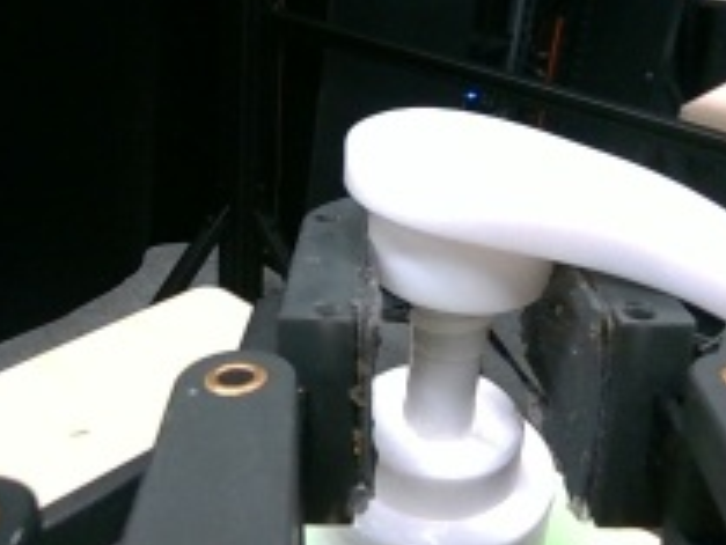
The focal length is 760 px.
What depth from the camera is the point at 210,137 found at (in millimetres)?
1735

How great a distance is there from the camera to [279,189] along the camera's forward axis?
1.772 meters

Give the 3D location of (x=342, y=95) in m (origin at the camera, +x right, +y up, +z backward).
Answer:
(-0.045, 0.397, -1.667)

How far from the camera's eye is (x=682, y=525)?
0.243 feet

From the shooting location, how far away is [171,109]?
5.600ft

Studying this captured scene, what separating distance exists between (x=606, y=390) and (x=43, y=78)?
1503 mm

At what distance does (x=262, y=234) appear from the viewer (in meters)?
1.755

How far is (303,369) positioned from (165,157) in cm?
177.3

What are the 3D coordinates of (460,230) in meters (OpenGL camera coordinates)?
(0.011, 0.005, -0.083)

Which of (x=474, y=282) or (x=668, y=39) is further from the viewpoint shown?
(x=668, y=39)

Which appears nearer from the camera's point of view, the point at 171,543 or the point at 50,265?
the point at 171,543

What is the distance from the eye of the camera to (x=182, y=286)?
1.723 meters

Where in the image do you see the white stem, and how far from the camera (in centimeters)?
(446, 380), 10.2 centimeters

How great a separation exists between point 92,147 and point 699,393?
1608 mm

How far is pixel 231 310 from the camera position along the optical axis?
2.513 feet

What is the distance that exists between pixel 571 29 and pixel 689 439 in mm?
2095

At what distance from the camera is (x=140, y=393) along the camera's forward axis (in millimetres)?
646
